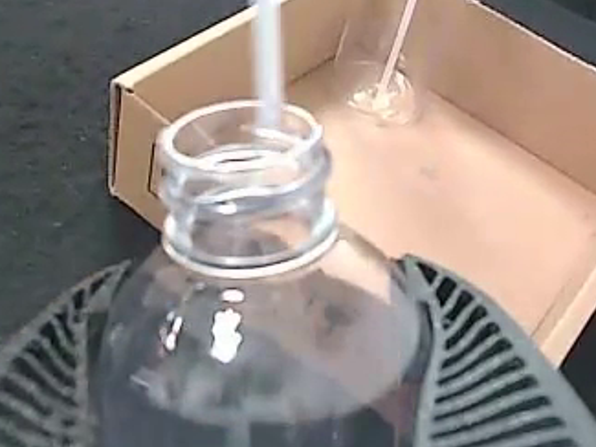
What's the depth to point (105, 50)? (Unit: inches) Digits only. 13.9
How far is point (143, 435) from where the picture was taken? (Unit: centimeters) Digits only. 10.5
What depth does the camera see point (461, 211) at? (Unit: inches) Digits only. 13.0
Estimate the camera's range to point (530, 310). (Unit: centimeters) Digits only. 30.9
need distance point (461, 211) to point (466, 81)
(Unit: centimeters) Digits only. 6.4
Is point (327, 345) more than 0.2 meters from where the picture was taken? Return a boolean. false
